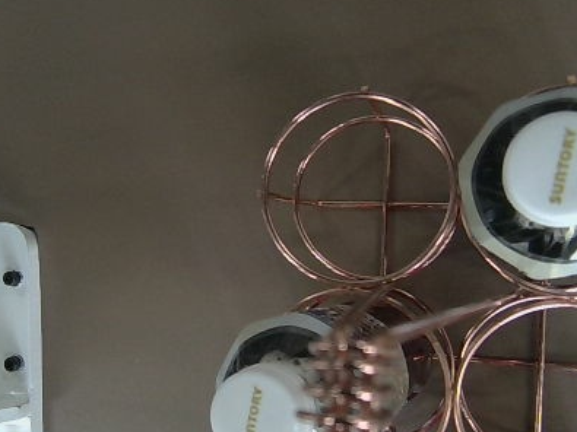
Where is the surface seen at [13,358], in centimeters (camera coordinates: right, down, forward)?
(-19.9, 10.3, 47.7)

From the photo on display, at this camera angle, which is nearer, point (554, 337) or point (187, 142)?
point (554, 337)

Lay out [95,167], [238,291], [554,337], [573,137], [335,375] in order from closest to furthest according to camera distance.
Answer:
[573,137] → [335,375] → [554,337] → [238,291] → [95,167]

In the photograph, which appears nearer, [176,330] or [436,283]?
[436,283]

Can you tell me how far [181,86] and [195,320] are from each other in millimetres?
158

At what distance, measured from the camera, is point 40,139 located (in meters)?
0.487

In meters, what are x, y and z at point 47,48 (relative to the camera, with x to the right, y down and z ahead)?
(-0.175, -0.121, 0.489)

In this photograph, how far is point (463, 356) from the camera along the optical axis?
0.395 metres

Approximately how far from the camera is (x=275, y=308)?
436 millimetres

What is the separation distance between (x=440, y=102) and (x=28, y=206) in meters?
0.295

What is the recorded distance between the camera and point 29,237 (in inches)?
19.03

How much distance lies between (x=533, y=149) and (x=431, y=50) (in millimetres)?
196

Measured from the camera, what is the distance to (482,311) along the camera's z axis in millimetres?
401

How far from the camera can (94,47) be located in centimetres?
47.8

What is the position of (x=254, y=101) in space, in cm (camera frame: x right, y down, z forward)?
(-2.2, -7.4, 44.6)

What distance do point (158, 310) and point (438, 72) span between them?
236 mm

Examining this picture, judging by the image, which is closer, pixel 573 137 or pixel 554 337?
pixel 573 137

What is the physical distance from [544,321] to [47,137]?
0.352m

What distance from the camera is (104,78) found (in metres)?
0.475

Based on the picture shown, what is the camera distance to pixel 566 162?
0.766 ft

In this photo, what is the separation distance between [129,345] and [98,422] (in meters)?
0.061

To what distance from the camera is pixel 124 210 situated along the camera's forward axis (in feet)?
1.531

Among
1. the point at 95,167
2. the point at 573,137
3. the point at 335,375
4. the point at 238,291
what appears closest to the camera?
the point at 573,137
